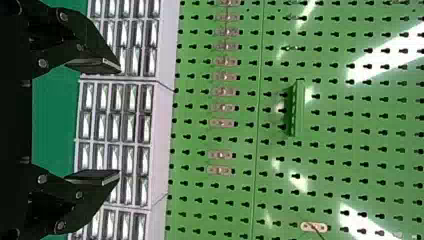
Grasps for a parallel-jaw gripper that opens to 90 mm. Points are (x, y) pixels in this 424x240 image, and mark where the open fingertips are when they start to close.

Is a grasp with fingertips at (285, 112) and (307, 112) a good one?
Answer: Yes

